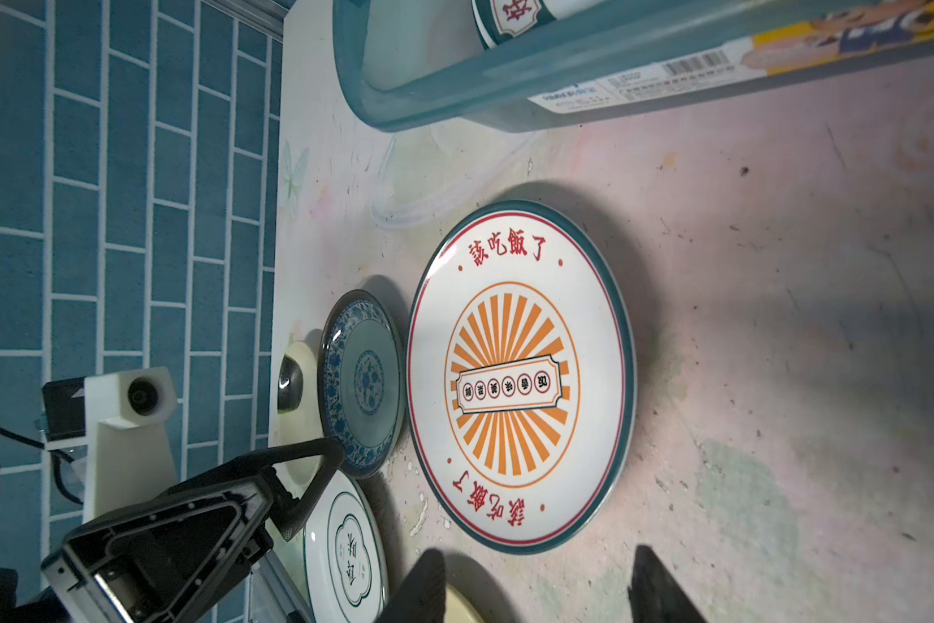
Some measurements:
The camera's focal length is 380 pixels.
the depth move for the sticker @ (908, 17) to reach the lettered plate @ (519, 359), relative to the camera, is farther
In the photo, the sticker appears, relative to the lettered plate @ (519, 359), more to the right.
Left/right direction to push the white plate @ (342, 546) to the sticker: right.
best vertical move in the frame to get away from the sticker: down
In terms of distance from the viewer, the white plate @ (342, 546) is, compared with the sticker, farther.
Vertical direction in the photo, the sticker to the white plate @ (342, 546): down.
